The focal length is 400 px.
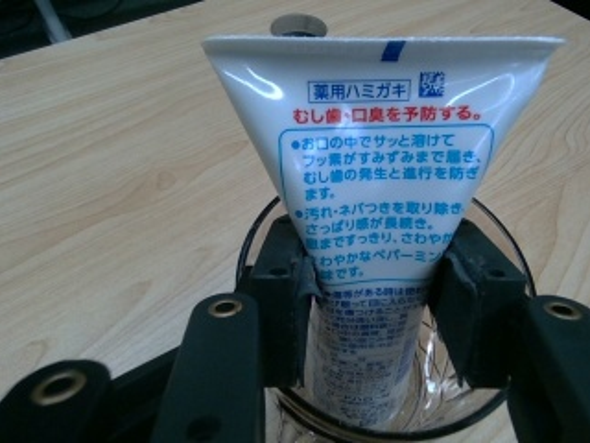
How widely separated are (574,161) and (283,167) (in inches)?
10.57

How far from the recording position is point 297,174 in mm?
76

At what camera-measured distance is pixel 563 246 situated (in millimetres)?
220

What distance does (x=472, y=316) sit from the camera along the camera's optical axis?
72mm

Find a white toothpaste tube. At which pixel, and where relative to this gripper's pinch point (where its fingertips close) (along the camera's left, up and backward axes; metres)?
[382, 139], offset (0.004, 0.022, 0.039)

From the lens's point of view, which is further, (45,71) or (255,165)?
(45,71)

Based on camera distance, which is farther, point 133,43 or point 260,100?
point 133,43

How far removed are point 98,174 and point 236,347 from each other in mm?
224

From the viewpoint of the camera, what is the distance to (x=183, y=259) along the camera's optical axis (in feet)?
0.715

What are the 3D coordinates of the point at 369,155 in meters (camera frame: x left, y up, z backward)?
(-0.014, 0.012, -0.074)

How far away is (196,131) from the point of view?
272 mm

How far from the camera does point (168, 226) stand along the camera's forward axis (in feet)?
0.754

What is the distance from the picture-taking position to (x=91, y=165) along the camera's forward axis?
0.835 feet

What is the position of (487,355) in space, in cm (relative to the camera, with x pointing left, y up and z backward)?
(-3.7, -2.6, -7.3)

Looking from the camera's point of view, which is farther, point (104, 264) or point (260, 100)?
point (104, 264)

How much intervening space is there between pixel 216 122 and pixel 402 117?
224 millimetres

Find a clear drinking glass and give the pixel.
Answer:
[496,237]

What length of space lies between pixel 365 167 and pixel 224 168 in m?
0.189

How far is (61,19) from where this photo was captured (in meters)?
1.438
